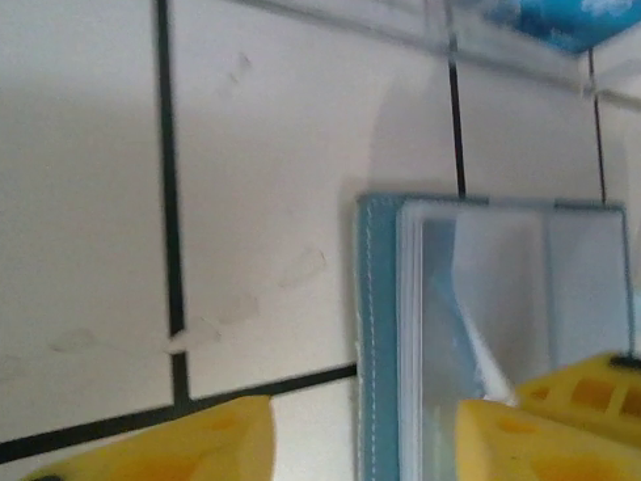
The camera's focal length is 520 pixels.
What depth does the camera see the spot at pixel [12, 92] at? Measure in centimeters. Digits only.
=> 10.3
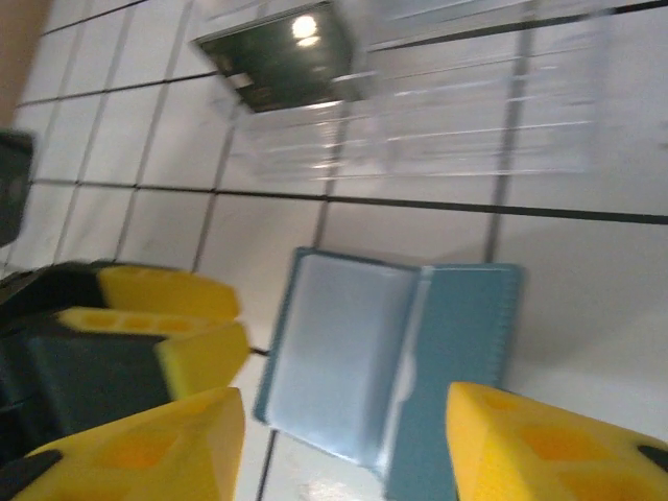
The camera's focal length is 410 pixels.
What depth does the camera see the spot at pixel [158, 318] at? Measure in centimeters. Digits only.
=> 14.7
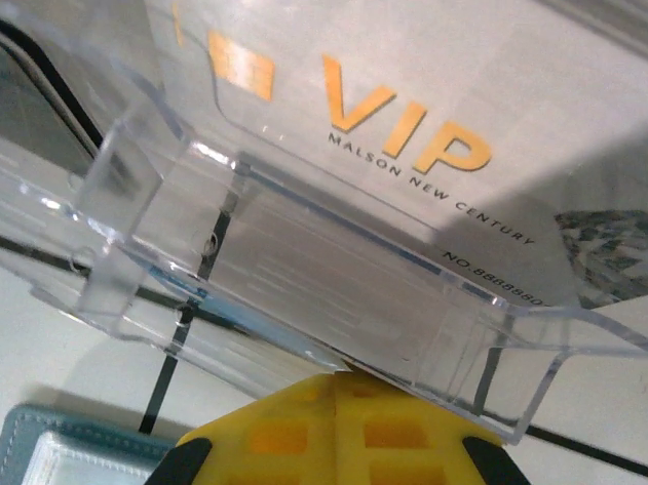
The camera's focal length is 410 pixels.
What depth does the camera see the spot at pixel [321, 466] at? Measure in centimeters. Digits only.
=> 5.7
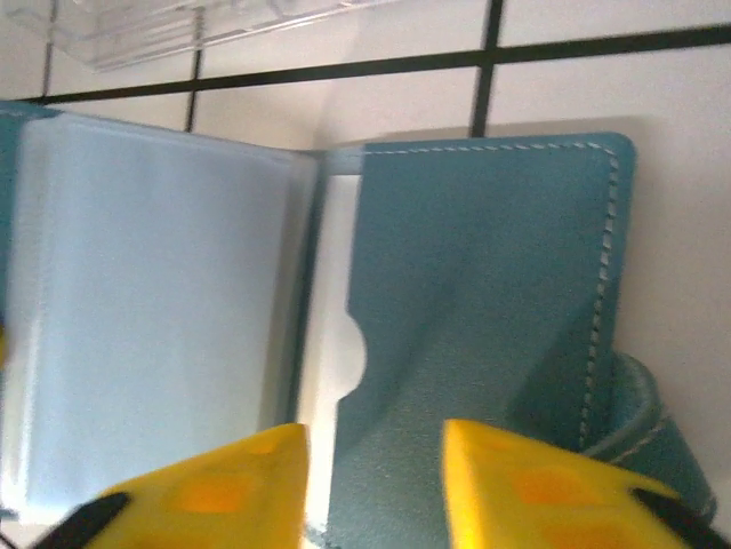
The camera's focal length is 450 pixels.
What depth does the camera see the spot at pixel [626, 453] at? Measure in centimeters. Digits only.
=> 8.0
